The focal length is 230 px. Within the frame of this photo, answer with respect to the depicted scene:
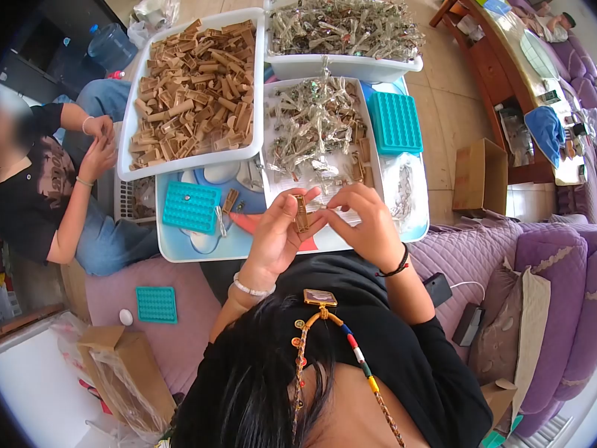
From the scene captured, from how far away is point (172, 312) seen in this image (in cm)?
49.6

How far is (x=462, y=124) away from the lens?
0.99 meters

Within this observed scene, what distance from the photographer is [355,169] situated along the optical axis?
429mm

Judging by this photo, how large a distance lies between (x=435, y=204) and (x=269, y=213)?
3.366ft

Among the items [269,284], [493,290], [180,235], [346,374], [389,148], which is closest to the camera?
[346,374]

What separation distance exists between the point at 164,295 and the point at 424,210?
2.155 feet

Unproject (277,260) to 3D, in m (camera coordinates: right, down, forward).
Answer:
(-0.028, 0.047, 0.297)

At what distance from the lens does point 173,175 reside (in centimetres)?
43.4

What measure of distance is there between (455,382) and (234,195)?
0.46 m

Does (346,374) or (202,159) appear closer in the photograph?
(346,374)

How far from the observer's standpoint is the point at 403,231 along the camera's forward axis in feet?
1.36

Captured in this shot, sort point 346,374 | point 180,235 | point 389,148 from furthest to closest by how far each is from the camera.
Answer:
point 180,235, point 389,148, point 346,374

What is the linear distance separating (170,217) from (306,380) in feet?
1.33

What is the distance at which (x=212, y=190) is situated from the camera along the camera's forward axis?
1.412 ft

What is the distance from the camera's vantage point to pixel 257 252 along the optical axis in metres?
0.28

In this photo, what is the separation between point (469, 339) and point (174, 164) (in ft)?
2.78

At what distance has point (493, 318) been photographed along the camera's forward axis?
0.45 m

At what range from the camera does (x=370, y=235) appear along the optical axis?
9.99 inches

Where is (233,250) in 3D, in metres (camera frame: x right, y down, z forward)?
(-0.129, 0.052, 0.440)

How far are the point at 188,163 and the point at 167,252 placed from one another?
0.734ft

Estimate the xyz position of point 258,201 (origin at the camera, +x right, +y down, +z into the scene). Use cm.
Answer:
(-7.8, -4.4, 43.7)

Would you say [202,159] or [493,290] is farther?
[493,290]

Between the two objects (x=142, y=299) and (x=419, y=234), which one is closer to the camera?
(x=419, y=234)
